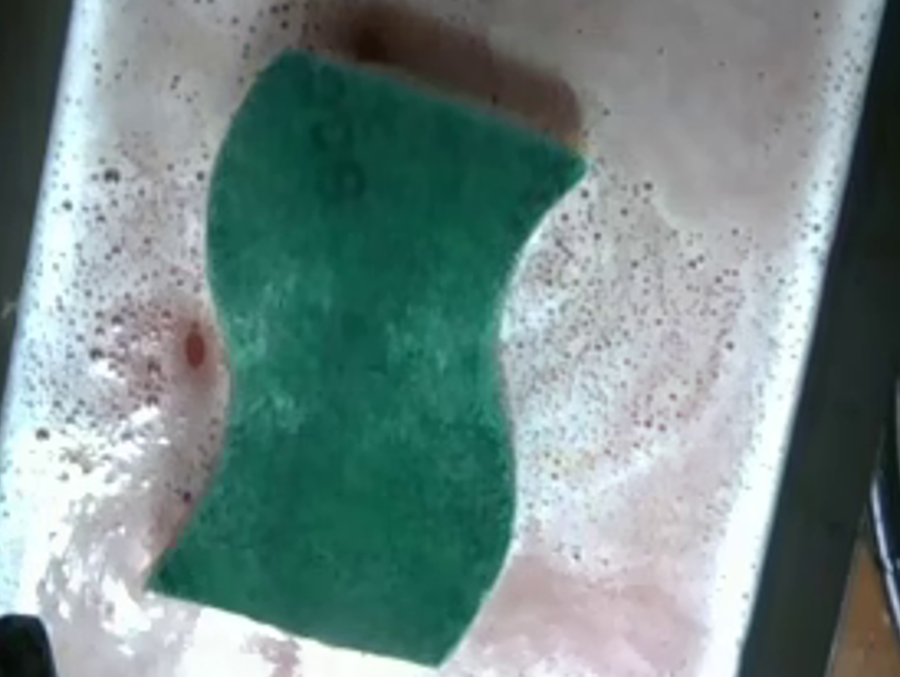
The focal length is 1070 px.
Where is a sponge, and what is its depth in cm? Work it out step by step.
Pixel: (385, 188)
Edges: (308, 634), (415, 86)
Apparent size = sqrt((415 - 308)^2 + (634 - 86)^2) = 558 px
True size ≈ 11.4 cm
Depth = focal length * true size / apparent size = 1070 * 11.4 / 558 = 21.9 cm
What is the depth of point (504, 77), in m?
0.23
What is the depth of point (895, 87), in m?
0.24
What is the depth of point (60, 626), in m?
0.24
